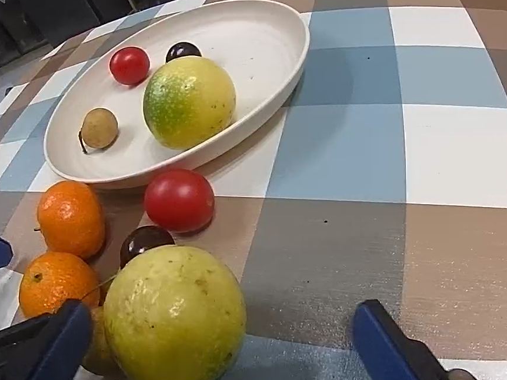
Q1. On a slide of this picture viewed from its reverse side, which way from the small brown fruit at pixel (x=98, y=133) is the red tomato at pixel (x=180, y=197), right or left?
[1] left
[2] right
A1. 1

Q2. Suppose the robot picks up the small brown fruit at pixel (x=98, y=133), then the red tomato at pixel (x=180, y=197). Which way does its hand move between the picks, right or left?
[1] left
[2] right
A2. 2

Q3. Suppose the yellow-green round fruit at pixel (x=173, y=308) and a cup placed at the exact middle of the image trade positions. Which way does the yellow-green round fruit at pixel (x=173, y=308) travel, left or right?
[1] left
[2] right
A3. 2

Q4. If they were matching objects, which would take up fewer pixels in this wrist-camera shot, the red tomato at pixel (x=180, y=197) or the small brown fruit at pixel (x=98, y=133)?
[1] the small brown fruit
[2] the red tomato
A4. 1

